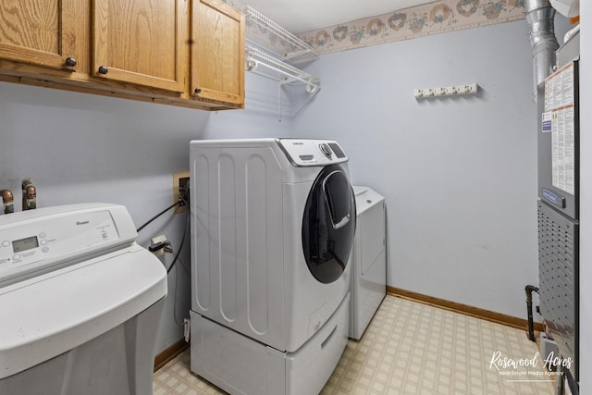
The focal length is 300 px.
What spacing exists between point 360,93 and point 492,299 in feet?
6.59

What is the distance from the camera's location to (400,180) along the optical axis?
257cm

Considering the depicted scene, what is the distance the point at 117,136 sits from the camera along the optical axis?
1512 mm

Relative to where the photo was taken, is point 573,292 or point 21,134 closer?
point 573,292

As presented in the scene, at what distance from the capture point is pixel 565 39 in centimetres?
117

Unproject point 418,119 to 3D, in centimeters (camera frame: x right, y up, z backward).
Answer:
(101, 64, -244)

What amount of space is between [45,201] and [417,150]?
2.45m

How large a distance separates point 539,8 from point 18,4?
2431 mm

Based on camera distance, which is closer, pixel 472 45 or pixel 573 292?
pixel 573 292

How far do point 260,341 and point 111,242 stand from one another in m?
0.80

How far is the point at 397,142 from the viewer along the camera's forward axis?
255cm

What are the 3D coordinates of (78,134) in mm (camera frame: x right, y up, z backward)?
(-1008, 291, -1366)

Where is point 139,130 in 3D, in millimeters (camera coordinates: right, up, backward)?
(-853, 362, -1606)

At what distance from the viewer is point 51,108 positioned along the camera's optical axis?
50.2 inches

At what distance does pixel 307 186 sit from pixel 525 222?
1839 millimetres

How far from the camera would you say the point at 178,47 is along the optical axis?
1.34 metres

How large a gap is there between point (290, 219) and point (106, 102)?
1.09m

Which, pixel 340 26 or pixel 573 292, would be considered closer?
pixel 573 292

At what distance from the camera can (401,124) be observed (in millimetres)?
2514

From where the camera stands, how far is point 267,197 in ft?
4.32

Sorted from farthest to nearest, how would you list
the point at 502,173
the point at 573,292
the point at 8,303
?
the point at 502,173, the point at 573,292, the point at 8,303

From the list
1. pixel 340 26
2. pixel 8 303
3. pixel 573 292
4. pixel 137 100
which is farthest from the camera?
pixel 340 26

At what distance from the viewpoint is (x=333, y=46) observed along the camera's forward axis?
9.00 ft
